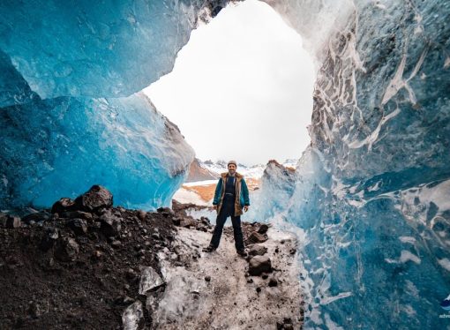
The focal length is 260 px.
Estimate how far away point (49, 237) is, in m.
3.121
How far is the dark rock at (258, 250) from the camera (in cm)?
466.8
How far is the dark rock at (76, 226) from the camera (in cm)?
345.3
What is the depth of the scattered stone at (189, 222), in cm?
548.2
